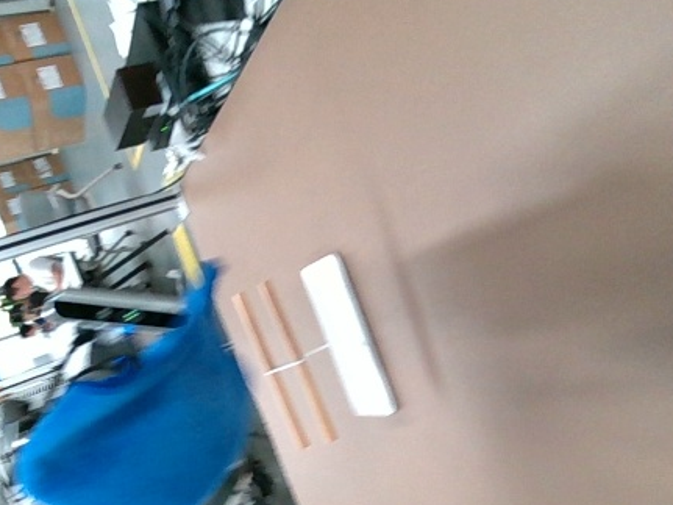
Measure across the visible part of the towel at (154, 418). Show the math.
Real size ≈ 9.7 cm
Endpoints: (113, 371), (216, 488)
Size in the image = √((216 - 113)² + (488 - 371)²) = 156 px
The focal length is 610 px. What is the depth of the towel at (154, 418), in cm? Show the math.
Depth = focal length × real size / size in the image = 610 × 9.7 / 156 = 37.9 cm
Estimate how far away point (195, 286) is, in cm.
41.8
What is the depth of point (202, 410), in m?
0.38
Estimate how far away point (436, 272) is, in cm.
66.2
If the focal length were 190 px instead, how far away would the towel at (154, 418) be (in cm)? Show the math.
Depth = focal length × real size / size in the image = 190 × 9.7 / 156 = 11.8 cm
